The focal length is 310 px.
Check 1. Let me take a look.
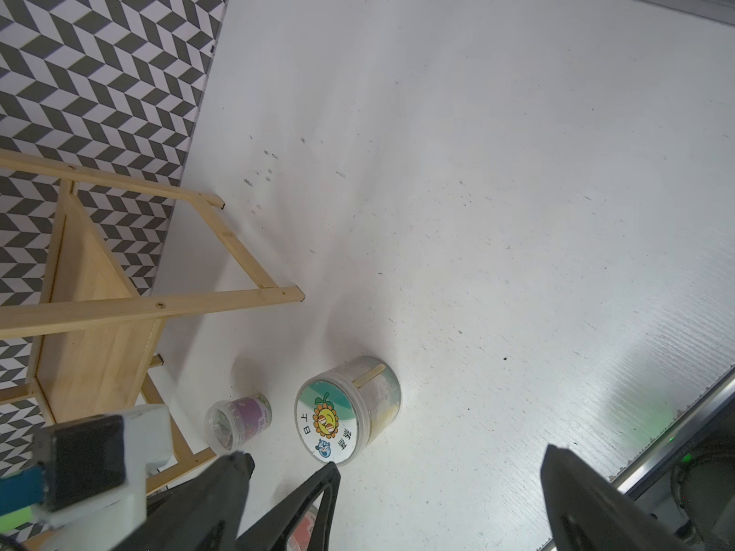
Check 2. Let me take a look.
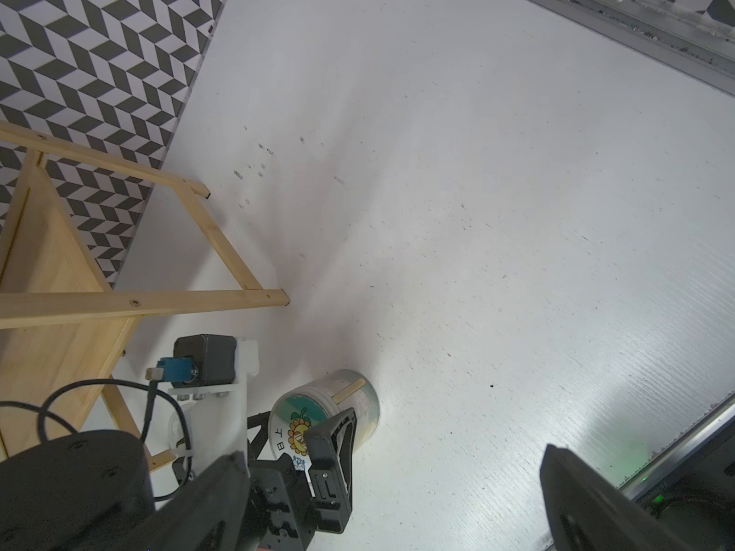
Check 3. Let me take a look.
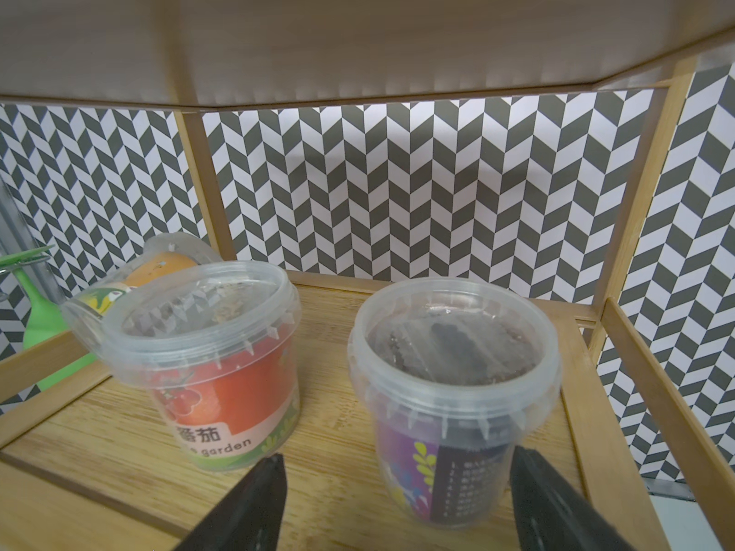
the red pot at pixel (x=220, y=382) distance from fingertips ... 6 centimetres
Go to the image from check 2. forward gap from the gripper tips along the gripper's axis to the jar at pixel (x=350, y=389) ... 17 centimetres
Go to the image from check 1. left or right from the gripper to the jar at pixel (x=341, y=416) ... Left
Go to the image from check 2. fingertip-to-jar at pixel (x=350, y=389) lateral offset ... Left by 2 centimetres
